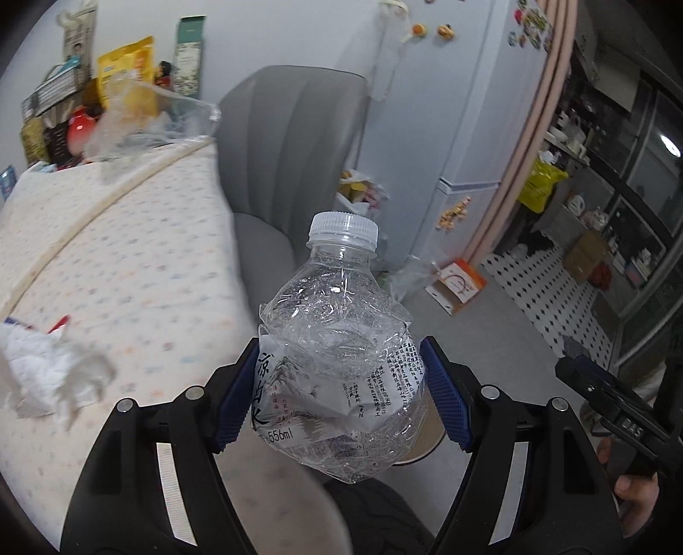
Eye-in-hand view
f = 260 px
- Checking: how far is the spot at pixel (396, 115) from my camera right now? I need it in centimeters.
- Its depth is about 89.9 centimeters.
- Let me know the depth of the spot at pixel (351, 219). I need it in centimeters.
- The camera is 11.2 centimeters from the spot at pixel (351, 219).
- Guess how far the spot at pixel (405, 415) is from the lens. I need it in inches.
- Maybe 3.8 inches.
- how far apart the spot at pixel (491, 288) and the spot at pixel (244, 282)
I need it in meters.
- It comes to 1.359 meters.
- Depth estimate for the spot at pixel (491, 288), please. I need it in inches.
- Approximately 54.0 inches.
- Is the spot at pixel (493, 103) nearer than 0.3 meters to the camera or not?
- no
